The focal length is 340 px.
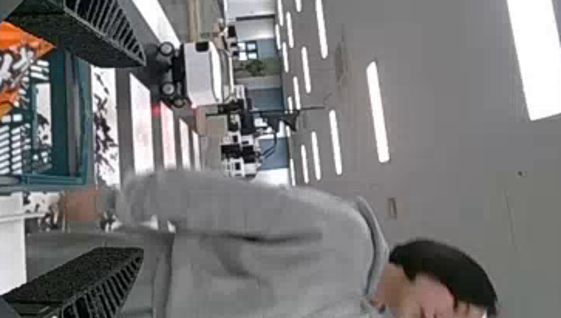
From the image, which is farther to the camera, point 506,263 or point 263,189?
point 506,263

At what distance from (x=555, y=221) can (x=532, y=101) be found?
2.188 ft

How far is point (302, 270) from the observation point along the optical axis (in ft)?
2.226

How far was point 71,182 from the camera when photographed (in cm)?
38.9

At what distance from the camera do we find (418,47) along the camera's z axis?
3154 millimetres

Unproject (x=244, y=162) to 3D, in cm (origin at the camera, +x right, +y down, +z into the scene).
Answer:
(-104.7, 11.0, 978.5)

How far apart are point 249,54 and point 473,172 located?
8.875m

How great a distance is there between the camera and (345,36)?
5.383 m

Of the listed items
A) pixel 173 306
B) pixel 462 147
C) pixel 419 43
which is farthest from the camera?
pixel 419 43

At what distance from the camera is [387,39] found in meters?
3.854

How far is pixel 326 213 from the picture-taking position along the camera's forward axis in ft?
2.272

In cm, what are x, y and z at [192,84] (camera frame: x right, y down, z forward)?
(-108.5, -92.4, 407.6)

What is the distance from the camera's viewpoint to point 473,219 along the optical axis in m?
2.551

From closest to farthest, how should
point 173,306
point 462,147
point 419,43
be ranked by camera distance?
point 173,306, point 462,147, point 419,43

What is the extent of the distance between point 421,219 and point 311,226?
308.7 centimetres

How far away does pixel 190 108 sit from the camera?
5.844 metres

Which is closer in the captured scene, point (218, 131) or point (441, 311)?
point (441, 311)

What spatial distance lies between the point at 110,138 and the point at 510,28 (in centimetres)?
281.6

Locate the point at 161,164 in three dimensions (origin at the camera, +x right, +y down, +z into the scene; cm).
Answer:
(-136.5, 6.1, 378.9)

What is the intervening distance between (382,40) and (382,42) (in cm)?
1.8

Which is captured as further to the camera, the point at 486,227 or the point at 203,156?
the point at 203,156

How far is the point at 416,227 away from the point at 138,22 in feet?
11.806

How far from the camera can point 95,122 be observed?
90.30 inches
